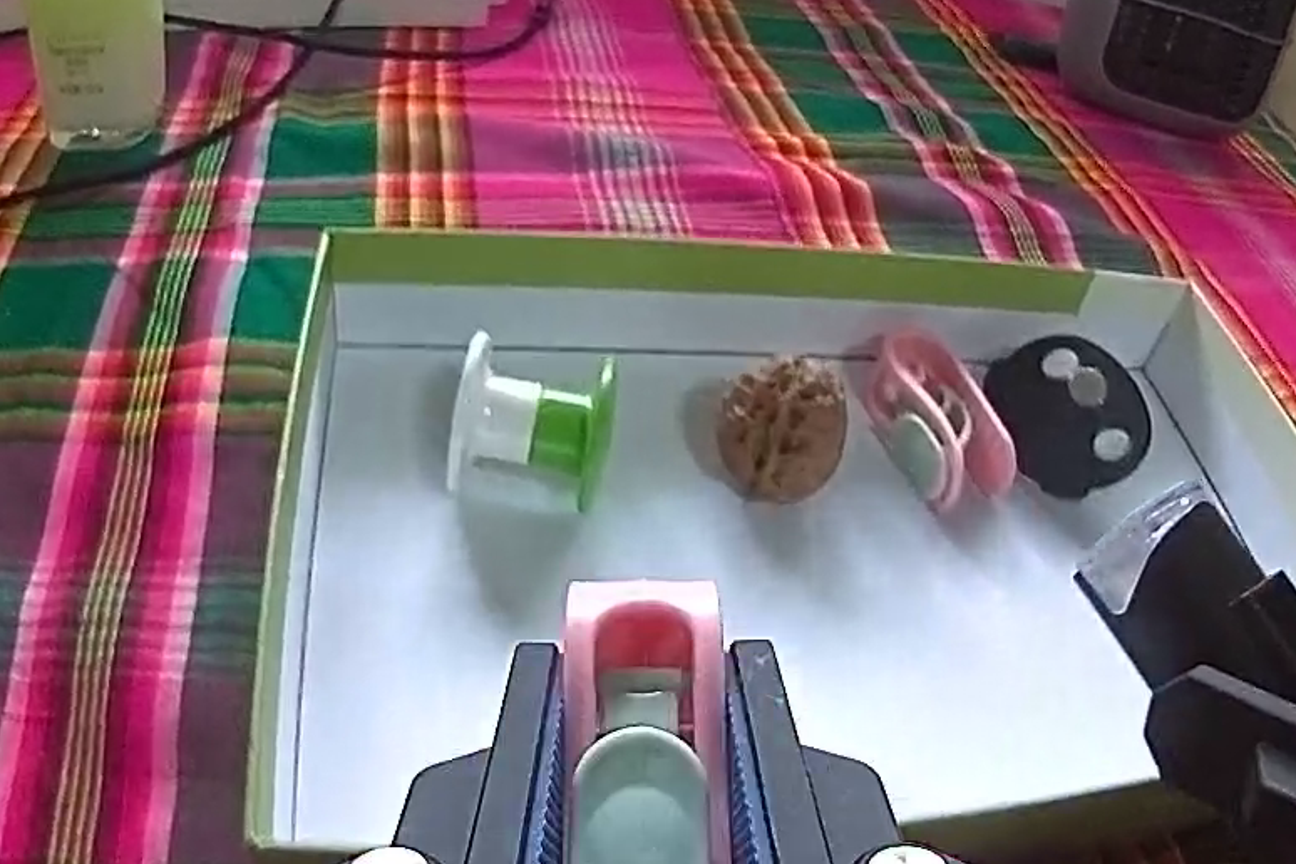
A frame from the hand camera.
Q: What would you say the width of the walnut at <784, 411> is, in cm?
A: I'd estimate 2.8 cm.
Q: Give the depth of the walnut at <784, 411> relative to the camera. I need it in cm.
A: Approximately 21.8 cm.
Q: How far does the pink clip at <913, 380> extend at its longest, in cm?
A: That's around 4.7 cm.
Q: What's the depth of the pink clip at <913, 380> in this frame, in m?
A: Estimated at 0.246 m.
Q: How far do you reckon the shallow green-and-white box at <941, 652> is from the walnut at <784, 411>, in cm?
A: Approximately 6.3 cm.
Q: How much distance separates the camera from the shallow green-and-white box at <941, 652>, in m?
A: Somewhere near 0.212 m.
